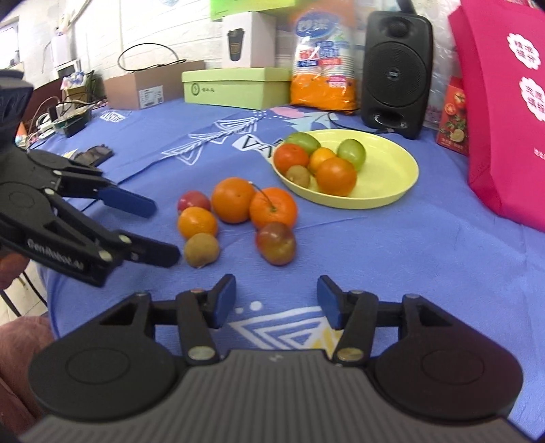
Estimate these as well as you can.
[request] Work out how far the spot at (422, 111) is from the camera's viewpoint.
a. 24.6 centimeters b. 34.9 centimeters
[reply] b
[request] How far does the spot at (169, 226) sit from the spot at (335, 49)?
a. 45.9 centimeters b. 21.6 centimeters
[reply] a
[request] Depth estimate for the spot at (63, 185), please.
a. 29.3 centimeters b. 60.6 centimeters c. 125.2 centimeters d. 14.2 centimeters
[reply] d
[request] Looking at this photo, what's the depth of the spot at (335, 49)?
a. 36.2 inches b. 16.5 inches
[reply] b
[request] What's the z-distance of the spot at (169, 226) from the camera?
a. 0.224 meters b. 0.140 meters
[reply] a
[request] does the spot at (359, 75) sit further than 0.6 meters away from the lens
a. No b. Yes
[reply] a
